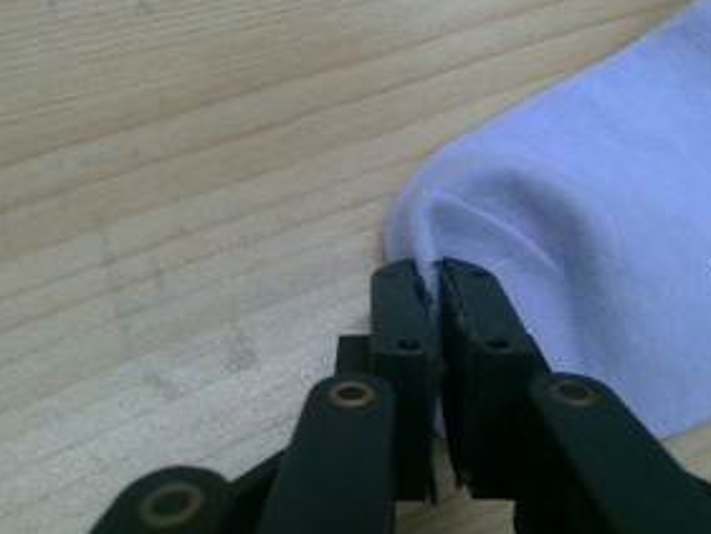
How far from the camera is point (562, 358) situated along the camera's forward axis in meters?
0.097

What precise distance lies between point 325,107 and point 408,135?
2.1 centimetres

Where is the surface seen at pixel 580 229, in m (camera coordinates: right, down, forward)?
(0.041, -0.007, 0.100)

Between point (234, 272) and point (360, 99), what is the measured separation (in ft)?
0.172

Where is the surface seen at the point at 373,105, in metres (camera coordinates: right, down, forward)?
(0.004, -0.039, 0.134)

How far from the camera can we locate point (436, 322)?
9.2 centimetres

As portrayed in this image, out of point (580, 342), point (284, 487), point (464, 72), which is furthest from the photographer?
point (464, 72)

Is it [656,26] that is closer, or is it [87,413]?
[87,413]

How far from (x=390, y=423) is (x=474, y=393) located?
16mm

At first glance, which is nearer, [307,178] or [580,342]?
[580,342]

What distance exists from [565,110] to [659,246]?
46 mm

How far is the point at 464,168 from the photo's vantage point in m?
0.106

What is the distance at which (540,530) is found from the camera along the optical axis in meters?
0.067

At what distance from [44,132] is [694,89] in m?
0.152

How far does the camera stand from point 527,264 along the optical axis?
0.101m

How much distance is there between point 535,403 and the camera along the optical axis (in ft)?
0.219

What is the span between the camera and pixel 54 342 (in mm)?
111

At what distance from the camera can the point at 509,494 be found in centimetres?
7.7

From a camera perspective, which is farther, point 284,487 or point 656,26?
point 656,26

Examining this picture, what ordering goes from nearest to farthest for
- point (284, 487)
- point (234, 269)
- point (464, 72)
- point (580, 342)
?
1. point (284, 487)
2. point (580, 342)
3. point (234, 269)
4. point (464, 72)

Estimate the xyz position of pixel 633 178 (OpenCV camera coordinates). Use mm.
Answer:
(58, -18, 112)

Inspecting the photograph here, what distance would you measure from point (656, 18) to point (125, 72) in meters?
0.140

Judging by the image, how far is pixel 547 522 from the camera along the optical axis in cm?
6.5
